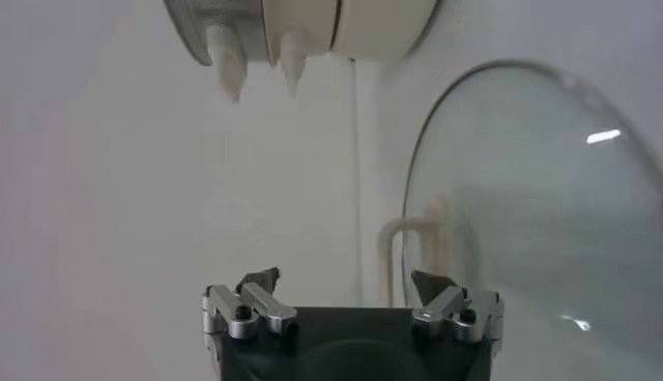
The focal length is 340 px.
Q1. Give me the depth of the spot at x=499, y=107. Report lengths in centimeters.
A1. ~22.0 cm

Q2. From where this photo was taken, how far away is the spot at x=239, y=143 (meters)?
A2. ~0.635 m

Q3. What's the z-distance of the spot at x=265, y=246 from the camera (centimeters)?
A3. ~63.6 cm

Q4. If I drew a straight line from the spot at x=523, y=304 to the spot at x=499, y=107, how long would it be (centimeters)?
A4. ~12.5 cm

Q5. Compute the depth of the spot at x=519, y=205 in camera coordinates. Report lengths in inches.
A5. ~8.1 in

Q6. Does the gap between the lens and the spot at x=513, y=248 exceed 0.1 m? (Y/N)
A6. Y

